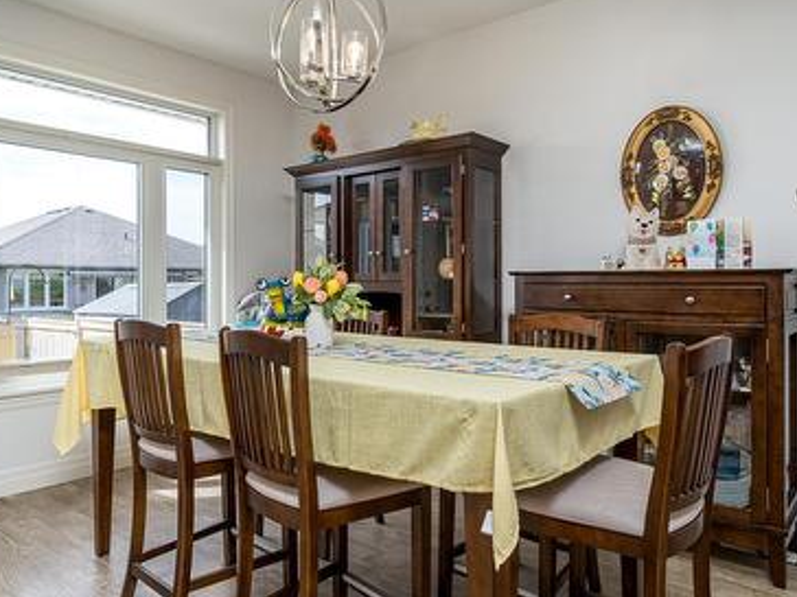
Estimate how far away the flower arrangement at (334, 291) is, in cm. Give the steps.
Endpoints: (291, 301), (368, 301)
Actual span ~ 28.3 cm
Span in the image = 368 - 291 = 77 px
Focal length ~ 640 px
Distance from the camera = focal length * actual span / span in the image = 640 * 28.3 / 77 = 235.2 cm
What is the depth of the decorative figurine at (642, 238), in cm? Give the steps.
Endpoints: (640, 208), (640, 269)
Actual span ~ 27.8 cm
Span in the image = 269 - 208 = 61 px
Distance from the camera = focal length * actual span / span in the image = 640 * 27.8 / 61 = 291.7 cm
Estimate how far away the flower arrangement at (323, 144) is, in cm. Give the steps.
Endpoints: (322, 122), (322, 160)
Actual span ~ 24.8 cm
Span in the image = 160 - 122 = 38 px
Distance from the camera = focal length * actual span / span in the image = 640 * 24.8 / 38 = 417.7 cm
